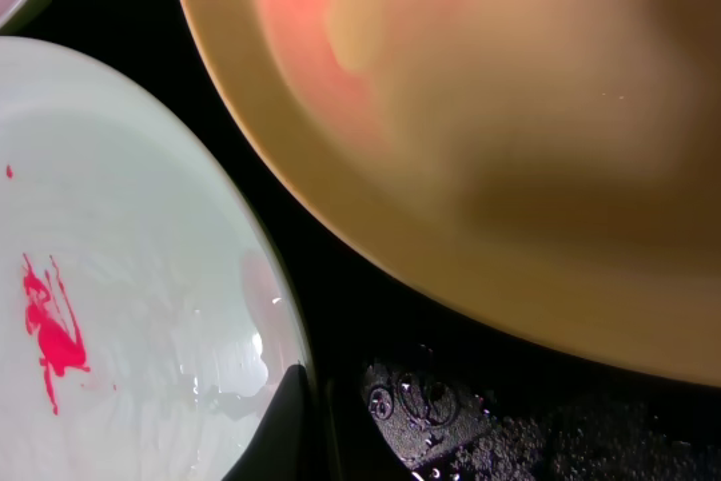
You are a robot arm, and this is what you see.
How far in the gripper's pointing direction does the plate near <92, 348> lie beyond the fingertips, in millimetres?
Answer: 29 millimetres
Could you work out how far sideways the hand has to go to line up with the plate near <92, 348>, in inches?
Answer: 2.4 inches to the left
